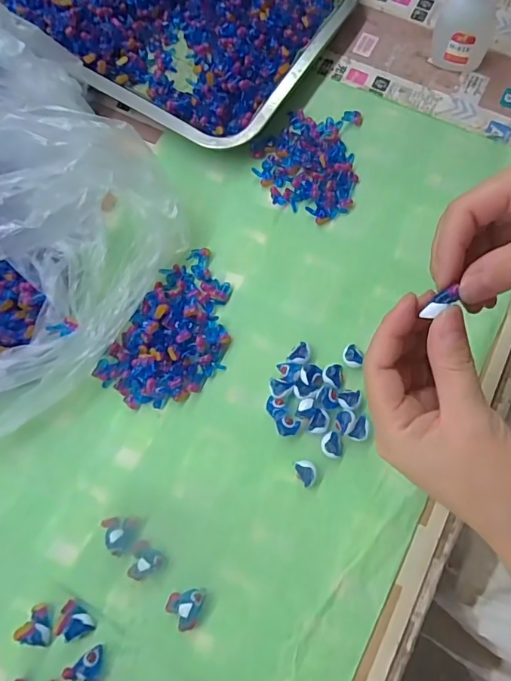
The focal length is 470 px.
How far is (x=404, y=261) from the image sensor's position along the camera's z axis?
339mm

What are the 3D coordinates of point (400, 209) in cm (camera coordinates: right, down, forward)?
(11.2, -10.1, 34.6)

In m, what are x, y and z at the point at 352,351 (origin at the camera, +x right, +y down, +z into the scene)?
(0.068, 0.007, 0.323)

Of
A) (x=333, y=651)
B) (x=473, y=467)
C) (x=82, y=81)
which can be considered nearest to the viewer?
(x=473, y=467)

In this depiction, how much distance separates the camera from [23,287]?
1.176ft

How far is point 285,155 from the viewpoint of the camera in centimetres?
36.6

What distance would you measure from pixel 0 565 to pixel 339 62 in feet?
1.480

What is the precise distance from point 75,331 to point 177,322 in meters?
0.066

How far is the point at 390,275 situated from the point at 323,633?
23.2cm

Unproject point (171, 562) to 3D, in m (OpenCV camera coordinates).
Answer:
(-0.050, 0.137, 0.326)

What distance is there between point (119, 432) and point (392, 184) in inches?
10.68

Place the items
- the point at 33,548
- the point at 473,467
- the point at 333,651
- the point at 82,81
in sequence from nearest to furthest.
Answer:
the point at 473,467 < the point at 333,651 < the point at 33,548 < the point at 82,81

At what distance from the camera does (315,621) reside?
0.995 ft

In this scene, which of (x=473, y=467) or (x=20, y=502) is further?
(x=20, y=502)

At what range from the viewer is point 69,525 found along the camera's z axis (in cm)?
34.3

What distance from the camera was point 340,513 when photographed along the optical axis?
0.311m

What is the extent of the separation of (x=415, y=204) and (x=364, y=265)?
0.064 meters

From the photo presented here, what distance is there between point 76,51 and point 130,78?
0.157ft

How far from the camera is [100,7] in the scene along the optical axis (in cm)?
40.1

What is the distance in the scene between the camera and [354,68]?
37.9 centimetres

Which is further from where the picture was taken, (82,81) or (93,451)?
(82,81)

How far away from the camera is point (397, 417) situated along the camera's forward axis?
8.42 inches

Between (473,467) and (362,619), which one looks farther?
(362,619)
